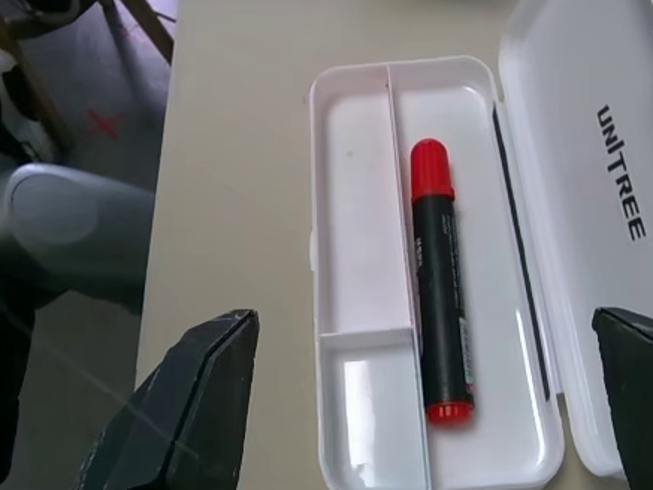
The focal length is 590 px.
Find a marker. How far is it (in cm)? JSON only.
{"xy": [444, 345], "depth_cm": 21.8}
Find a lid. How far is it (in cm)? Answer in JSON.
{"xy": [644, 215], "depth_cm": 18.5}
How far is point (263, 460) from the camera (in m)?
0.22
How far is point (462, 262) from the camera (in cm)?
24.7
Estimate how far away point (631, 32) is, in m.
0.19
